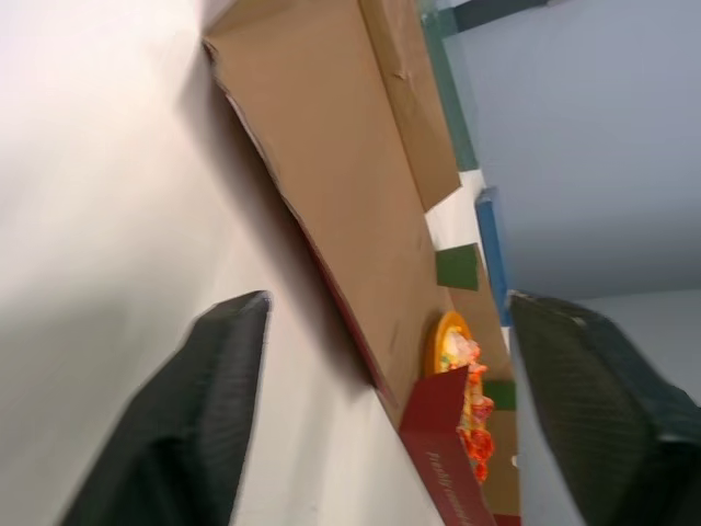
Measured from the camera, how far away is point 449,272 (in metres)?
0.382

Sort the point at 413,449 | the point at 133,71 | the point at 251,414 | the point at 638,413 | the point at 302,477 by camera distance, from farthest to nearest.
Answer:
the point at 413,449 > the point at 302,477 > the point at 133,71 > the point at 251,414 > the point at 638,413

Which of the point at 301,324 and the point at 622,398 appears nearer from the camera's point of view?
the point at 622,398

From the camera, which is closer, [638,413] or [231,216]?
[638,413]

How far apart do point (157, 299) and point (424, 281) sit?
0.259 meters

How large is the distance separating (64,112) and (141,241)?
3.5cm

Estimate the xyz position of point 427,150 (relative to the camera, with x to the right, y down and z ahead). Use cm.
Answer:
(5.8, -8.6, 33.3)

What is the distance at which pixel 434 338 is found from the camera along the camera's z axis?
0.327m

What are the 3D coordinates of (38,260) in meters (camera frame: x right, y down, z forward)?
(-0.067, 0.000, 0.091)

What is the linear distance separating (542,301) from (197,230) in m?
0.099

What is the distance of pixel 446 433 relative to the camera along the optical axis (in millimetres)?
252

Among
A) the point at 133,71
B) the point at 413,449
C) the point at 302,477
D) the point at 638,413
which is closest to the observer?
the point at 638,413

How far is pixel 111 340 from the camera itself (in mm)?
102

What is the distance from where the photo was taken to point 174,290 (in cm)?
12.2

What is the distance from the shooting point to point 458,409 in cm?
26.3

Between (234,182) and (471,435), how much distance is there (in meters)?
0.262

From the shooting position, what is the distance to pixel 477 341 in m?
0.438

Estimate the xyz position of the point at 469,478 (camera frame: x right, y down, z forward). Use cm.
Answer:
(7.5, 13.9, 27.6)

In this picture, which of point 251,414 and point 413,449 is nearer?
point 251,414

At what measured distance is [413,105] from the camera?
1.011ft

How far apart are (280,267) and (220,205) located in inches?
1.45

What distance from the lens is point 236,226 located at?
0.149 metres

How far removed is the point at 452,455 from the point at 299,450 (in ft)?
0.449
